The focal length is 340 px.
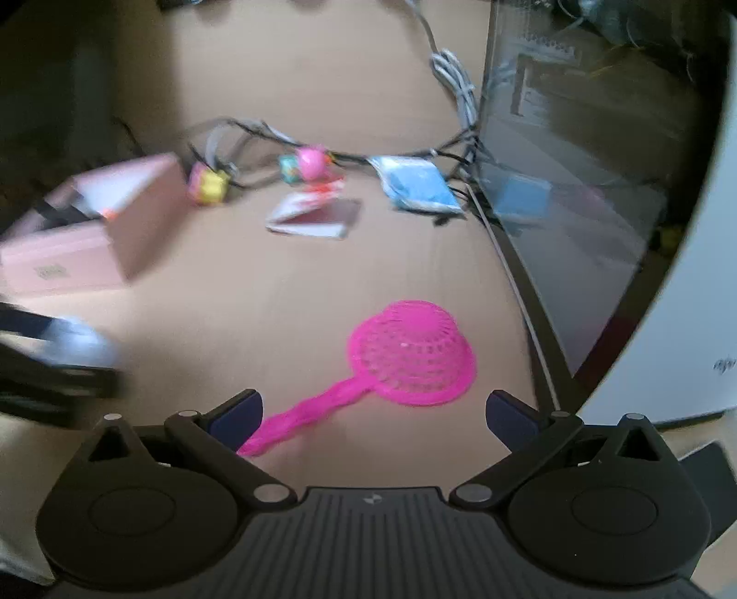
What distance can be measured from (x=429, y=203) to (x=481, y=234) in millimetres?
68

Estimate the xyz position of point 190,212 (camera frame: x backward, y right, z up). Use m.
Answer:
(-0.373, -0.227, 0.124)

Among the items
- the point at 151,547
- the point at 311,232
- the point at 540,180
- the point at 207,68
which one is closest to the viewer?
the point at 151,547

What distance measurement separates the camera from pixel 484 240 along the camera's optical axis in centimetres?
35.5

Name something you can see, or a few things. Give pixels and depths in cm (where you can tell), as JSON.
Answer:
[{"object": "pink toy strainer", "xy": [409, 355]}, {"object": "dark monitor", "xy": [575, 207], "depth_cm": 17.4}]

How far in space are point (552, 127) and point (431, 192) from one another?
186 millimetres

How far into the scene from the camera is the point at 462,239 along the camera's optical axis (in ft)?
1.151

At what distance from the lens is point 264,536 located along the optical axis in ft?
0.145

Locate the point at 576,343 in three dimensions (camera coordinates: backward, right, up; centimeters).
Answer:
(-16.5, 11.2, -1.7)

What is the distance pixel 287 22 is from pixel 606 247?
48.6 cm

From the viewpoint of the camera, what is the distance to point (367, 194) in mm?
421

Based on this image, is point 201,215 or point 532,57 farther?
point 201,215

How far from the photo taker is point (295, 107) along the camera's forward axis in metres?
0.432

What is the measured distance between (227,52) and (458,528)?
1.896 ft

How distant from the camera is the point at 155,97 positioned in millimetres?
402

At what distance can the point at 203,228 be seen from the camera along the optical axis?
341 mm

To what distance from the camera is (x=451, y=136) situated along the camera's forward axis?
45.1 centimetres

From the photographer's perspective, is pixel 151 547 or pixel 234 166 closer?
pixel 151 547
